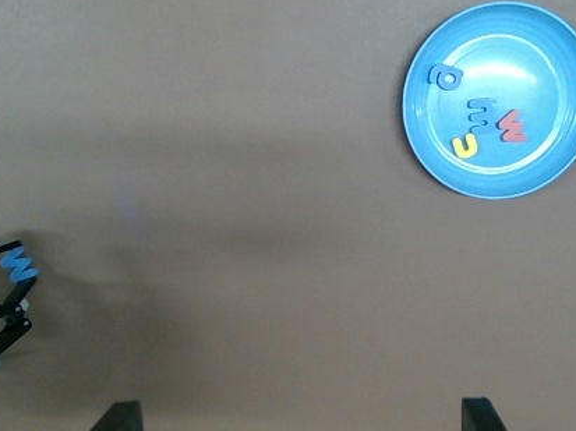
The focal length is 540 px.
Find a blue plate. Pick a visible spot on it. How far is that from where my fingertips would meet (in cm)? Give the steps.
Where the fingertips would meet: at (303, 406), depth ~ 16.4 cm
Blue plate: at (501, 89), depth ~ 55.7 cm
Forward = object depth - fingertip depth = 55.7 - 16.4 = 39.3 cm
Right of the fingertips ~ 17.8 cm
Down from the fingertips ~ -18.4 cm
Distance = sqrt(forward**2 + right**2 + down**2) = sqrt(39.3**2 + 17.8**2 + (-18.4)**2) = 46.9 cm
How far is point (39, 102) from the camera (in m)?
0.582
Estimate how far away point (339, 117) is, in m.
0.575
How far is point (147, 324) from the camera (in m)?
0.635
